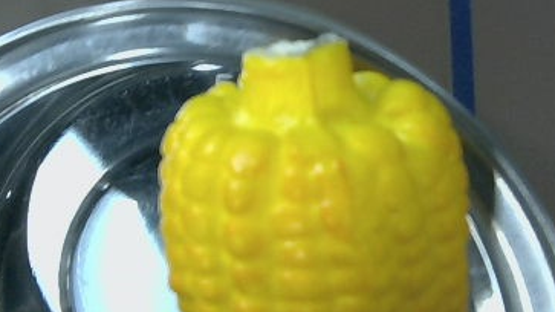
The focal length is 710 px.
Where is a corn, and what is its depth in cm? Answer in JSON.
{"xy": [312, 240], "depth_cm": 10.0}
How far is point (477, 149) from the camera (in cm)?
21.2
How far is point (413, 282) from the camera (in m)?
0.104
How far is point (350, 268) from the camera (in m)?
0.100
